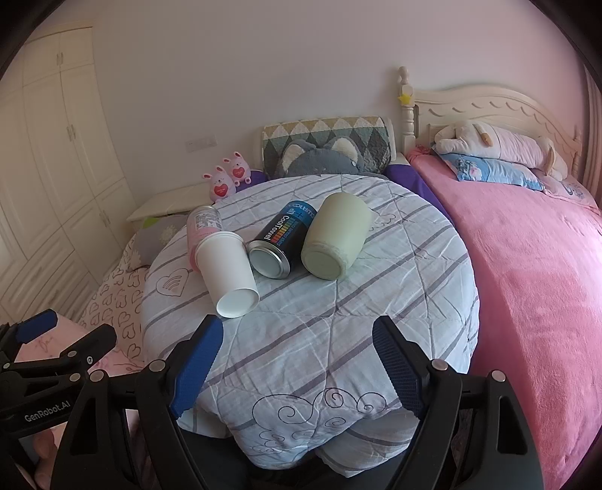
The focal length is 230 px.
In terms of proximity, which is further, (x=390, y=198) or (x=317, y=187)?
(x=317, y=187)

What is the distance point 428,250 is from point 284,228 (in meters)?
0.206

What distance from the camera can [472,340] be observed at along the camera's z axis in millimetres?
212

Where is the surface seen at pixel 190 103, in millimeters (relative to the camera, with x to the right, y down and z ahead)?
(-709, -1030, 1171)

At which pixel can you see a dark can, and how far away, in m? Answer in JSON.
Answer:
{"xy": [280, 241], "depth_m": 0.281}

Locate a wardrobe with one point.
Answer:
(56, 151)

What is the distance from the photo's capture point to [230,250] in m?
0.273

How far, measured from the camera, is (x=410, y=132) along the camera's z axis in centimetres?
104.5

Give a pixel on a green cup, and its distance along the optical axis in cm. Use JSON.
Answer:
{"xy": [335, 238], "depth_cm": 26.6}

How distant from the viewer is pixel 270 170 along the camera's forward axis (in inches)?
45.81

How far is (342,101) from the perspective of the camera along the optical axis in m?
1.070

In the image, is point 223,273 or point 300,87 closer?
point 223,273

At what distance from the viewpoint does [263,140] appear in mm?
1129

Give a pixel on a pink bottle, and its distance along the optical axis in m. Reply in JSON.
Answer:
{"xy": [201, 234], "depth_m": 0.308}

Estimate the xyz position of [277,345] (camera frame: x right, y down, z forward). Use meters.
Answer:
(-0.019, 0.090, 0.227)

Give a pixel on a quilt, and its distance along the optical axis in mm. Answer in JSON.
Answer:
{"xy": [301, 339], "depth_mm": 229}

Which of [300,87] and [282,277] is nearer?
[282,277]

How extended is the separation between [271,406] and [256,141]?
1253 mm

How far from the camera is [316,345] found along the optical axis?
0.221 metres

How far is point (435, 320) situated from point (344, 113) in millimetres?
1268

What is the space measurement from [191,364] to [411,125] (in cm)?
140.0

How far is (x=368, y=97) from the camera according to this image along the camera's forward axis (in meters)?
1.015

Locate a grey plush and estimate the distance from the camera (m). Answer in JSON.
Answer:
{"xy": [320, 160], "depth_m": 0.984}
